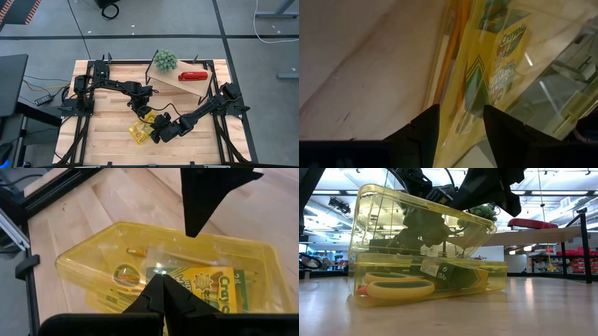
Prompt: For the green-and-yellow crayon box at (213, 285) and the orange pencil at (138, 252), which is farther from the camera?
Response: orange pencil

Prompt: camera to point (17, 269) longer than camera to point (14, 319)?
Response: Yes

Prompt: Okay, point (124, 233) versus point (268, 219): which one's closer to the camera?
Response: point (268, 219)

Prompt: At what distance from the camera does point (148, 215) appear in cm? Roughly is fine.
Response: 31

Prompt: Could you estimate how far point (293, 268) is from the camera in cm? Roughly is fine.
Response: 20

